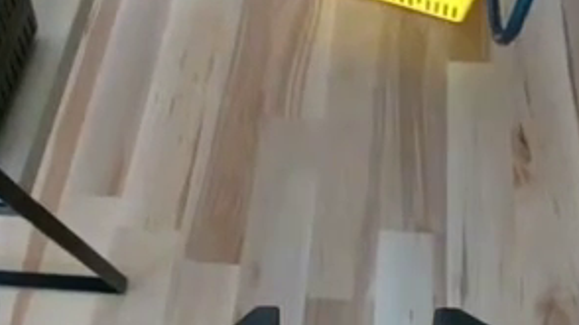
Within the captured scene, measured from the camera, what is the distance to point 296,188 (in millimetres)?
438

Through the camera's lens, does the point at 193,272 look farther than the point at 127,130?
No

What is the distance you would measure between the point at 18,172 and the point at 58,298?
0.153 m

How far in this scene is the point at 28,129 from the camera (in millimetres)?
298

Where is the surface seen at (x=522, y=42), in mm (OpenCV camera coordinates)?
(176, -90, 486)

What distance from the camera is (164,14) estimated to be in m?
0.534

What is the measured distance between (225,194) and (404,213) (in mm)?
122

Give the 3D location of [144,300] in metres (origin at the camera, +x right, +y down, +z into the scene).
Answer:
(-0.092, 0.089, 0.404)

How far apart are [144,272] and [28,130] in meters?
0.147

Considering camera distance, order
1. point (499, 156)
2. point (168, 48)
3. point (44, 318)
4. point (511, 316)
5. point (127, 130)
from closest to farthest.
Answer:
point (511, 316) → point (44, 318) → point (499, 156) → point (127, 130) → point (168, 48)

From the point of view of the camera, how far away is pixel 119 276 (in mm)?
396

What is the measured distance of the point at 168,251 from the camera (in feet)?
1.381

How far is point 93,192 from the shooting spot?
451 millimetres

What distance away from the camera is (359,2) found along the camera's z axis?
0.522 m

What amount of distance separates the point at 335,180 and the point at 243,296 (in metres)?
0.102

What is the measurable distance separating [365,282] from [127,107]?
0.224m

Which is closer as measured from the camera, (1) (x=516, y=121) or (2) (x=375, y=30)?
(1) (x=516, y=121)

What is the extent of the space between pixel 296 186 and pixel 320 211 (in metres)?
0.026

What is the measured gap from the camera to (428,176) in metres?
0.433

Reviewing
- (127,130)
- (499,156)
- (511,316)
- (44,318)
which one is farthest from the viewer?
(127,130)

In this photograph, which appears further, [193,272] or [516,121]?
[516,121]

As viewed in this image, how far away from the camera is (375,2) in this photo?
20.48 inches

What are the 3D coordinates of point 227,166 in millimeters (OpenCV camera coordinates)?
(-43, 4, 452)
